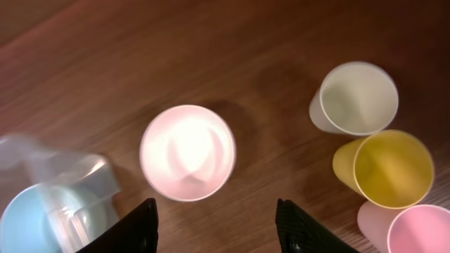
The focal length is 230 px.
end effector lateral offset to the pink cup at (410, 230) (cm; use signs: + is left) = -23.6
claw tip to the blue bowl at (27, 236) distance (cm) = 33.9
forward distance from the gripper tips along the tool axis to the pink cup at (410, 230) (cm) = 13.4
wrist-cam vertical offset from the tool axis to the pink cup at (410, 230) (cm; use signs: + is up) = -16.8
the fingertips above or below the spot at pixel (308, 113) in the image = below
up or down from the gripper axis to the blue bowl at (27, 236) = down
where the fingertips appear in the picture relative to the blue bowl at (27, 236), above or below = above
